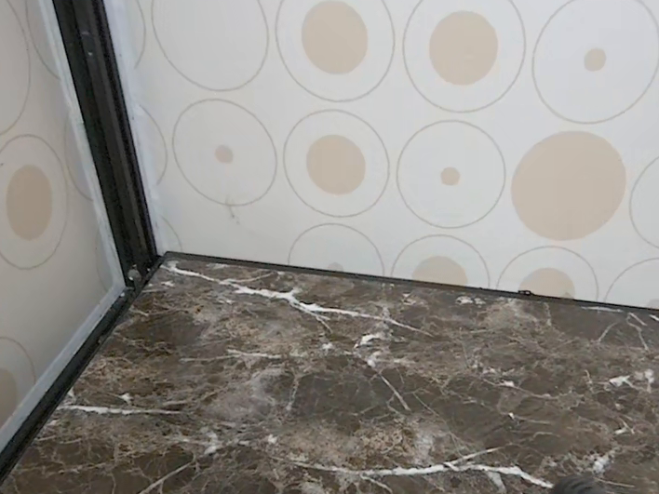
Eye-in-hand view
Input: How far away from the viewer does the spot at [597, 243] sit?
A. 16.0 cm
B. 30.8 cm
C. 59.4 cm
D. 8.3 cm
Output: C.
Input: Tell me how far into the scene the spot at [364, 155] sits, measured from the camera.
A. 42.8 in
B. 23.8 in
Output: B.
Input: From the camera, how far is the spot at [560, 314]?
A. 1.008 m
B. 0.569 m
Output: B.
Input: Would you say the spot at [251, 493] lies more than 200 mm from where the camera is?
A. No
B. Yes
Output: B.
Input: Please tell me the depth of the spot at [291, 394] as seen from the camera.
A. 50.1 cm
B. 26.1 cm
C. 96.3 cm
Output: A.
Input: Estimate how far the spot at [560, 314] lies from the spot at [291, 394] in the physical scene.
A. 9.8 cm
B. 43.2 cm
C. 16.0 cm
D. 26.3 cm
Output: D.
